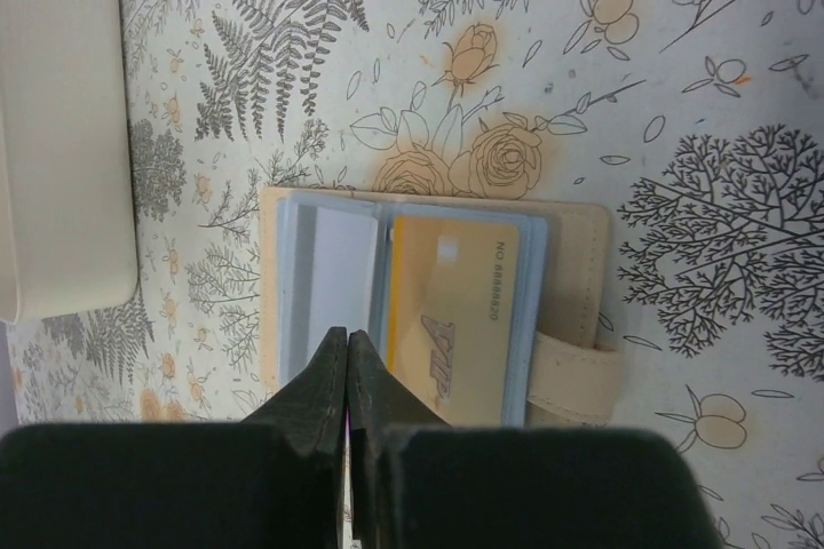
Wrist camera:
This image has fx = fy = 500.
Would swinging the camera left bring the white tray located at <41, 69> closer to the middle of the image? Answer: yes
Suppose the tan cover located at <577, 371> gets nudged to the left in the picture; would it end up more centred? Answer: yes
